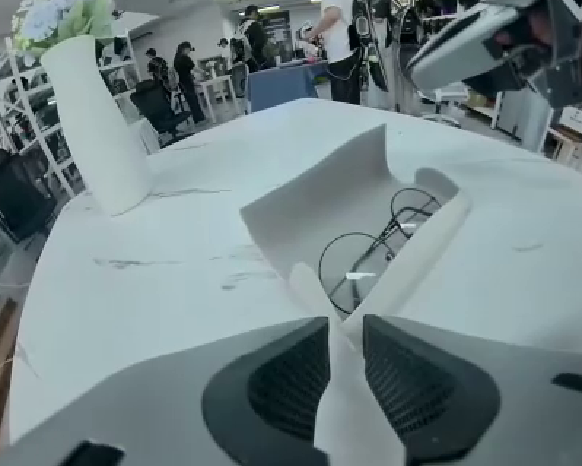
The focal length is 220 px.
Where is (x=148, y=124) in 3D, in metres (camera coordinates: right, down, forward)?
(-1.483, -1.028, 1.956)

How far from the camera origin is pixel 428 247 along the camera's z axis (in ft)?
0.443

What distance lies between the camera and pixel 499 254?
0.386 ft

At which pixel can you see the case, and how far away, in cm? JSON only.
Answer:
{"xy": [350, 415], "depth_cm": 8.9}

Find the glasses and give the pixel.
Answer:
(377, 249)

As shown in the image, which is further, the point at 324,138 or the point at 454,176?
the point at 324,138

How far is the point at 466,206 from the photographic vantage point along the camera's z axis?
151 mm

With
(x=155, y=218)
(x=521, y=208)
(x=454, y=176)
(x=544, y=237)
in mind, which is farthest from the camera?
(x=155, y=218)

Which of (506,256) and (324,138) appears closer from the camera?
(506,256)

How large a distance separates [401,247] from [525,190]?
0.181 metres

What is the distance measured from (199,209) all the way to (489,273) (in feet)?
0.960

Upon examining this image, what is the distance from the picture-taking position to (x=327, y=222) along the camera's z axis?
0.176m

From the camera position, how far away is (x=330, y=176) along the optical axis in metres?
0.174

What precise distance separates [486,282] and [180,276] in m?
0.238

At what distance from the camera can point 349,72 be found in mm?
1477

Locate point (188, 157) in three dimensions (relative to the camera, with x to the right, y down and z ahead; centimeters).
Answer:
(-20.2, -14.1, 40.8)

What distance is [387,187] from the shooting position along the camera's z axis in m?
0.192

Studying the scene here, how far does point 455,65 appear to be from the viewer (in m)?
0.102

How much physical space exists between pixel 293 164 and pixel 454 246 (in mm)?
226
